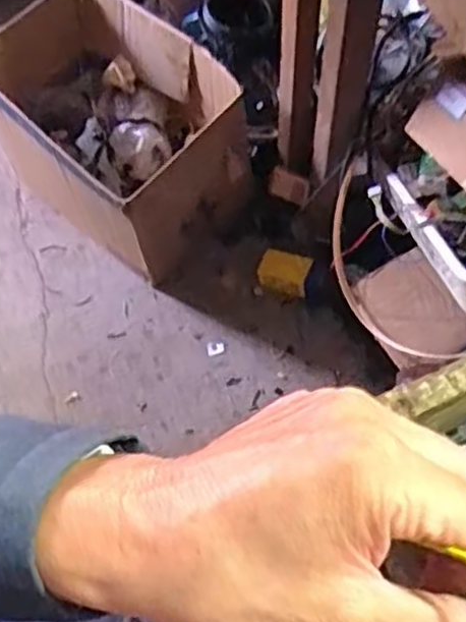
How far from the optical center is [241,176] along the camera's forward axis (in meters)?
1.115

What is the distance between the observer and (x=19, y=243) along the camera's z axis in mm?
1193

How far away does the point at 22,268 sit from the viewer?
1180 millimetres

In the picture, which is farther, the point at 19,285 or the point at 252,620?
the point at 19,285

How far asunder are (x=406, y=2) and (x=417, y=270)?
389 mm

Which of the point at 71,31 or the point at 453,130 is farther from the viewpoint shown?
the point at 71,31

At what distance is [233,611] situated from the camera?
0.206 m

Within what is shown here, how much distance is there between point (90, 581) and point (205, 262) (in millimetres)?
998

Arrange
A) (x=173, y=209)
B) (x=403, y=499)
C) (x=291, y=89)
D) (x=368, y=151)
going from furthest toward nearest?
(x=173, y=209) → (x=291, y=89) → (x=368, y=151) → (x=403, y=499)

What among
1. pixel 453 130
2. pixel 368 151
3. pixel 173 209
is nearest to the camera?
pixel 453 130

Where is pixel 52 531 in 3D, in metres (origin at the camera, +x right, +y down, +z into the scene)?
(-0.058, 0.071, 0.229)

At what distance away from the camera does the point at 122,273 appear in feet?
3.762

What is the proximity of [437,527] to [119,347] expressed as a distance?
0.929 meters

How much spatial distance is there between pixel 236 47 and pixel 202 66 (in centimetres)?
19.7

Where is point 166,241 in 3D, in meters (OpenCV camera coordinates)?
(-0.113, -0.118, 1.194)

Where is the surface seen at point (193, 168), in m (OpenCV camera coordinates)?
(-0.061, -0.222, 1.092)

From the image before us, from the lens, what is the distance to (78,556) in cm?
22.4

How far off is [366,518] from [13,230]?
42.78 inches

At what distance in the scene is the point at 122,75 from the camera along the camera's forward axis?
1128 mm

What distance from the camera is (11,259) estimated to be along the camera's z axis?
1.181m

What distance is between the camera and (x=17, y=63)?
43.96 inches

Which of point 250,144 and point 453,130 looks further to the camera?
point 250,144

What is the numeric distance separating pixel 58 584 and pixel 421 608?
11.5 cm
